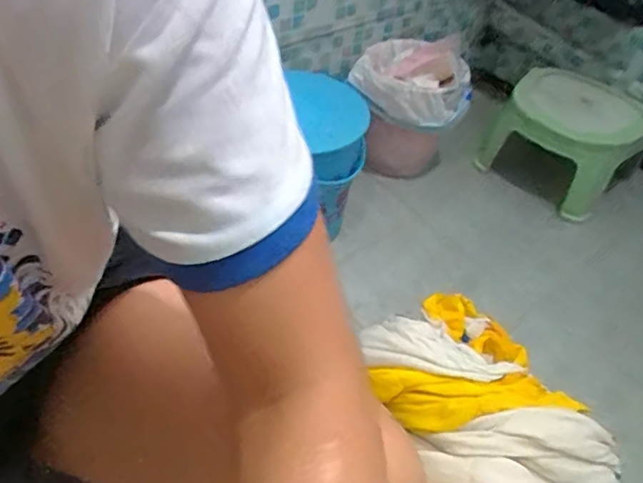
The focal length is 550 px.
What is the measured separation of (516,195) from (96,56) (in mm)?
1170

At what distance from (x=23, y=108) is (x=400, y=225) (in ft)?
3.430

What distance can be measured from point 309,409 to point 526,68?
1.385 m

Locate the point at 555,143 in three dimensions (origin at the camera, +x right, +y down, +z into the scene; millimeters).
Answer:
(462, -194, 1085)

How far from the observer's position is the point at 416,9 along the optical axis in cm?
133.9

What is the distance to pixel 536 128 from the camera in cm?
110.3

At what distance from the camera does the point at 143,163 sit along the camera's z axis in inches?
8.14

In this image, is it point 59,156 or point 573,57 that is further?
point 573,57

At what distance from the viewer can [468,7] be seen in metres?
1.354

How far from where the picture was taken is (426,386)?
60.8 cm

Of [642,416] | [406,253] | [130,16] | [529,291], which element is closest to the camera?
[130,16]

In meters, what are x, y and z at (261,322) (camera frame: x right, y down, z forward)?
(-0.028, 0.038, 0.255)

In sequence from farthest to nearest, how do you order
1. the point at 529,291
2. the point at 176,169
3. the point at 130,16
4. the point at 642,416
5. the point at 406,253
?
the point at 406,253, the point at 529,291, the point at 642,416, the point at 176,169, the point at 130,16

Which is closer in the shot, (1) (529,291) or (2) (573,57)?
(1) (529,291)

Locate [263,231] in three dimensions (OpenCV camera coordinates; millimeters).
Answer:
(-23, -4, 223)

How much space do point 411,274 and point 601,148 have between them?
0.448 meters

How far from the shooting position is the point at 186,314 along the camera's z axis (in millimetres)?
405

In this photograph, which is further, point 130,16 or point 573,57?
point 573,57

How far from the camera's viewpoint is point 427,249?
1.162m

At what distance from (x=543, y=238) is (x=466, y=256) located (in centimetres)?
22.1

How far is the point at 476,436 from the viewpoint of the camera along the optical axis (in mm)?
574

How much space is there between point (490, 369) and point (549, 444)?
9.4 centimetres

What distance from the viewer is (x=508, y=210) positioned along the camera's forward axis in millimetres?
1274
